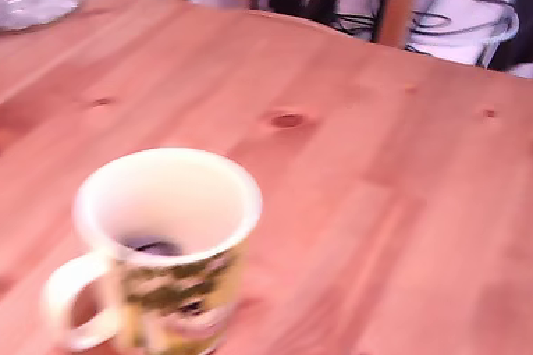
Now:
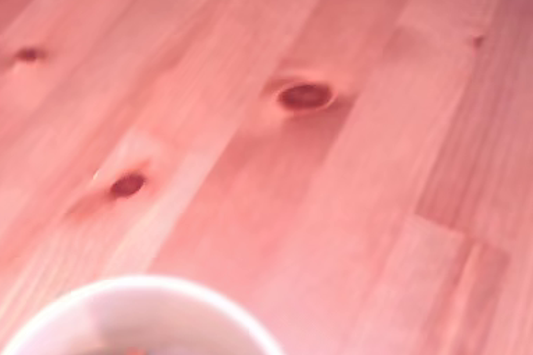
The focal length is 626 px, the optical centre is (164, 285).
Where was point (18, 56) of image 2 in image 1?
[95, 102]
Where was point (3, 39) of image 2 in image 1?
[86, 94]
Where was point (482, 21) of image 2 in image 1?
[415, 80]
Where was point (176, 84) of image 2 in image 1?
[199, 115]
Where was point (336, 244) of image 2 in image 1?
[305, 195]
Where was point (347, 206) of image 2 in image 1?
[314, 176]
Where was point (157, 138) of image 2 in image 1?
[186, 142]
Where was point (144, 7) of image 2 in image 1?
[179, 77]
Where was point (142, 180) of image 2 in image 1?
hidden
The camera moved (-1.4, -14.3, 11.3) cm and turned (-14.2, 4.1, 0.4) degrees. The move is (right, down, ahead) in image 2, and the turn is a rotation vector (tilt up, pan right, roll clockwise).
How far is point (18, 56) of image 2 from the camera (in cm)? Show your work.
Match in image 1: (95, 102)
Lens distortion: small
Corrected for the turn = (95, 102) rotated by (14.2, -4.1, -0.4) degrees = (36, -86)
Disparity in y = -86 - 56 = -142 px
Pixels from centre = -86 - 285 = -371 px
Depth = (focal length * move down - pixels from centre * move ahead) / disparity = (626 * (-14.3) - (-371) * 11.3) / (-142) = (-8951.8 - (-4192.3)) / (-142) = -4759.5 / (-142) = 33.5 cm
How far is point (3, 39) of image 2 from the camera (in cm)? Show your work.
Match in image 1: (86, 94)
Lens distortion: small
Corrected for the turn = (86, 94) rotated by (14.2, -4.1, -0.4) degrees = (26, -97)
Disparity in y = -97 - 39 = -136 px
Pixels from centre = -97 - 285 = -382 px
Depth = (focal length * move down - pixels from centre * move ahead) / disparity = (626 * (-14.3) - (-382) * 11.3) / (-136) = (-8951.8 - (-4316.6)) / (-136) = -4635.2 / (-136) = 34.1 cm
